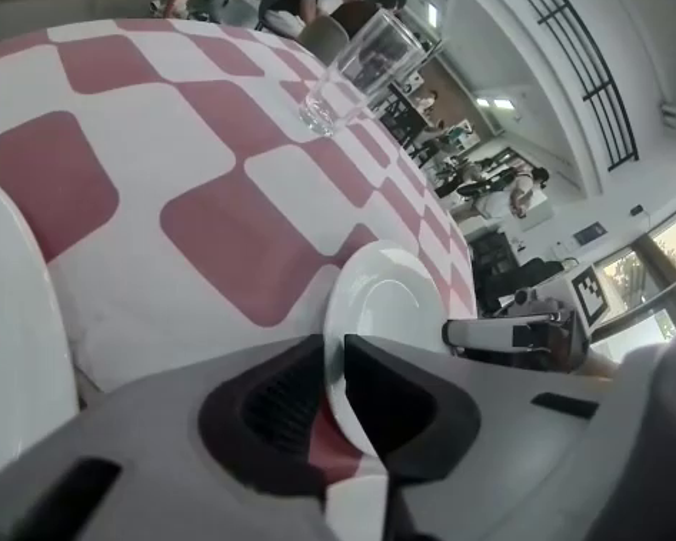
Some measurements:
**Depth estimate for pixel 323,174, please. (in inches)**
Somewhere near 7.1 inches.

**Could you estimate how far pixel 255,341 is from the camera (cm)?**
Approximately 9.9 centimeters.

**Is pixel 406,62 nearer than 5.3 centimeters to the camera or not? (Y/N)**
N

